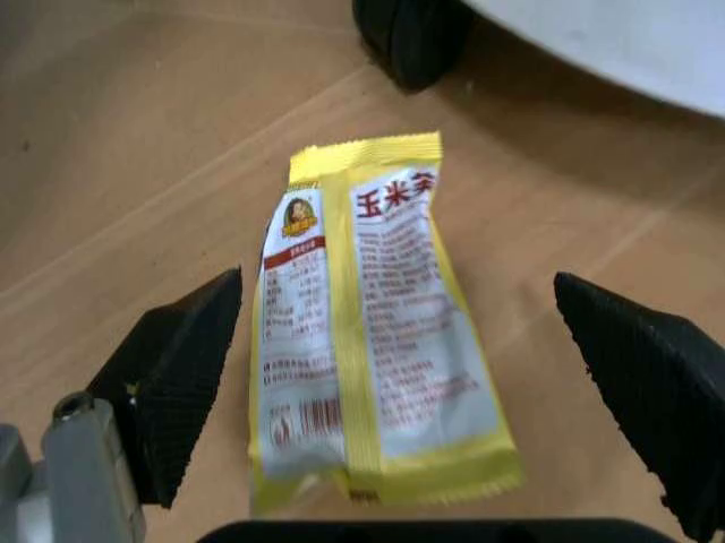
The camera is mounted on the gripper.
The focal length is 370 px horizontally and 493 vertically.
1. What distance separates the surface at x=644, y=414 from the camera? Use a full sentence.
Judging by eye, the surface at x=644, y=414 is 3.3 inches from the camera.
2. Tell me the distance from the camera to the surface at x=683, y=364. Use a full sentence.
The surface at x=683, y=364 has a depth from the camera of 2.9 inches.
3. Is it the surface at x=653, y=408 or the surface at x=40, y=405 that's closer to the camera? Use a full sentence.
Between the surface at x=40, y=405 and the surface at x=653, y=408, the nearer to the camera turns out to be the surface at x=653, y=408.
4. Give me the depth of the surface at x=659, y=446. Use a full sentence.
The camera's distance to the surface at x=659, y=446 comes out to 3.1 inches.
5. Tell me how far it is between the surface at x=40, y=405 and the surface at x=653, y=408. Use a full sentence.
Between the surface at x=40, y=405 and the surface at x=653, y=408, the distance is 11.1 inches.
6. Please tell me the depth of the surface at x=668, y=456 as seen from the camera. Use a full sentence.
The surface at x=668, y=456 lies at roughly 3.0 inches from the camera.
